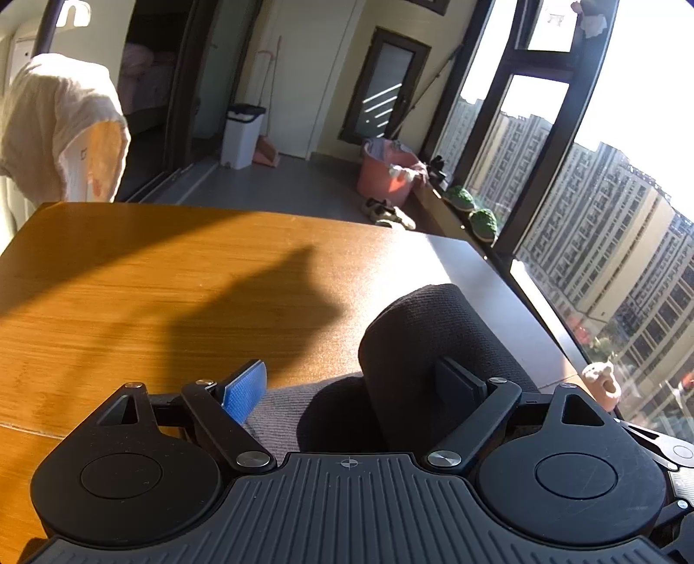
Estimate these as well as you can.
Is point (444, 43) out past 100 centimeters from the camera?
yes

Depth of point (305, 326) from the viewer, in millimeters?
Depth: 240 millimeters.

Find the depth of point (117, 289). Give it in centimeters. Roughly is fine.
Somewhere near 20 centimeters.

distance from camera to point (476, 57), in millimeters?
Depth: 1832 millimeters.

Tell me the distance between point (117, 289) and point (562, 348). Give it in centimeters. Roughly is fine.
Roughly 115 centimeters.

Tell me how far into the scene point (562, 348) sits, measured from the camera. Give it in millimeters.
Somewhere near 902 millimeters.

